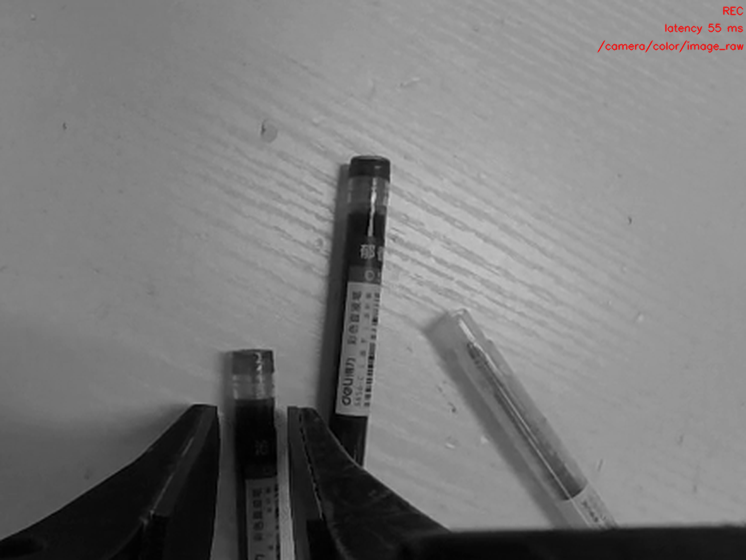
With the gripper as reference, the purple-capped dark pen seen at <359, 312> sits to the right.
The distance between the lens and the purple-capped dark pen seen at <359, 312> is fifteen centimetres.
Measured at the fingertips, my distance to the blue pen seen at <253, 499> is two centimetres.
